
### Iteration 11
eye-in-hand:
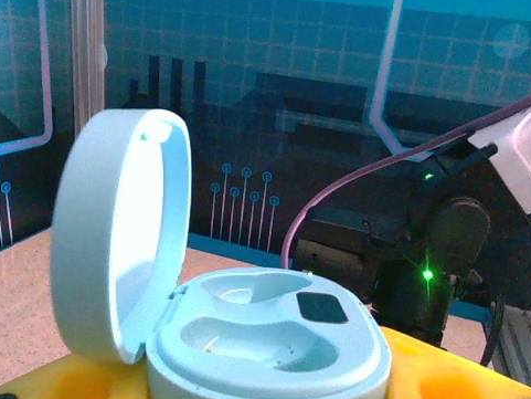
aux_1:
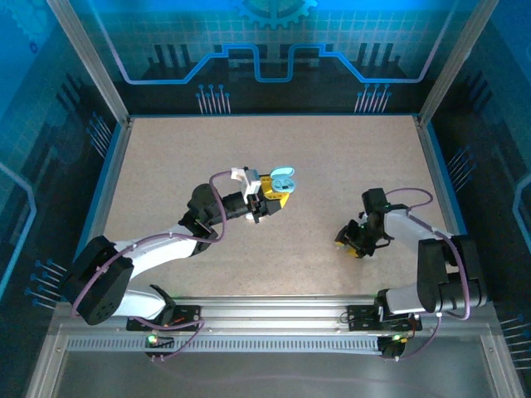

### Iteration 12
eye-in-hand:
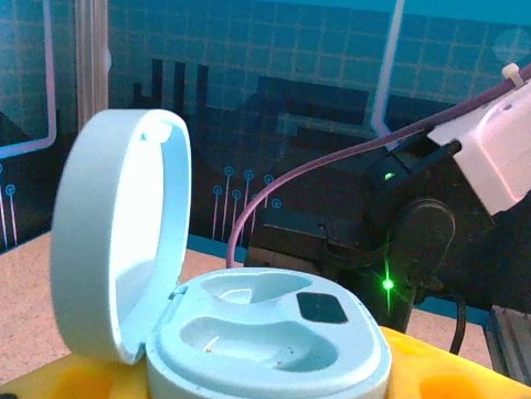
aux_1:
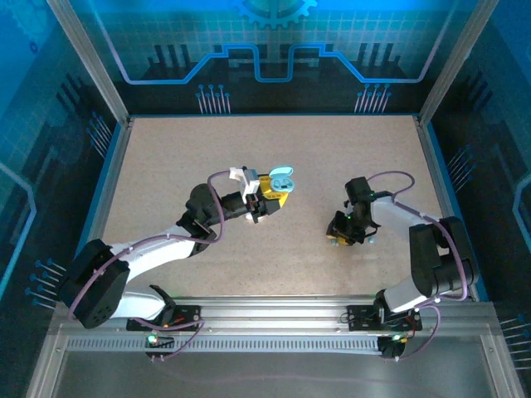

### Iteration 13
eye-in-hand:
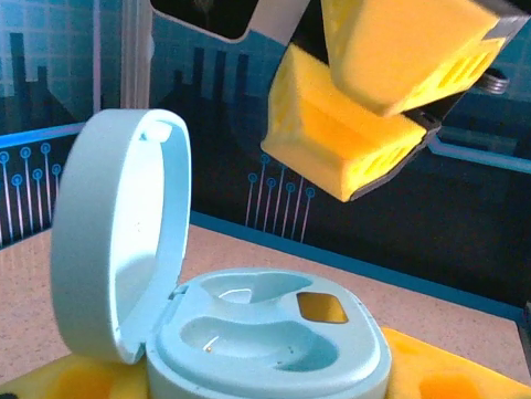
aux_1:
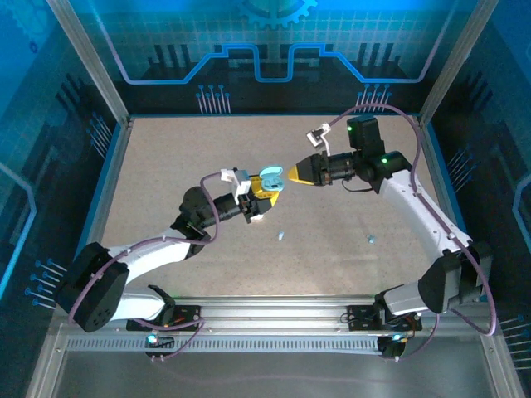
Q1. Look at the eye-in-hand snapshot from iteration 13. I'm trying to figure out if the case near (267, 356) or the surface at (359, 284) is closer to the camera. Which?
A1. The case near (267, 356) is the nearer one.

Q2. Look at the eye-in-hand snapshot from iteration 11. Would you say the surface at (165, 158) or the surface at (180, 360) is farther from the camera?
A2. Farther: the surface at (165, 158)

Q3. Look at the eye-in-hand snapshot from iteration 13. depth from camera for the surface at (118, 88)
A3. Depth: 783 mm.

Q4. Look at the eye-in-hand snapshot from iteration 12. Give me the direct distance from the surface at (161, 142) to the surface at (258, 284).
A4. Roughly 38 mm.

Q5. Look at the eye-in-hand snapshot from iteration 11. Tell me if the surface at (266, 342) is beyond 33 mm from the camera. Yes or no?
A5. Yes

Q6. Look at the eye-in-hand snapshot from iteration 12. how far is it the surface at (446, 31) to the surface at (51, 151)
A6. Roughly 647 mm in a straight line.

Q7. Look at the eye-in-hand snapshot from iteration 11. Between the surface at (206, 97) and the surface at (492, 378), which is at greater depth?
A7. It's the surface at (206, 97).

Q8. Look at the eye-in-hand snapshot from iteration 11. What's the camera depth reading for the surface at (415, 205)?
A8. Its depth is about 297 mm.

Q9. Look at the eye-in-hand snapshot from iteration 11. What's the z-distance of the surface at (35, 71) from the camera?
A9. Somewhere near 664 mm.

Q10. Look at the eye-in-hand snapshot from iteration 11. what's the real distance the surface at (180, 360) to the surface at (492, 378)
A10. Somewhere around 48 mm.

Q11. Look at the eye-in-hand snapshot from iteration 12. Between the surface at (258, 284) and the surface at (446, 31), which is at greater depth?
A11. It would be the surface at (446, 31).

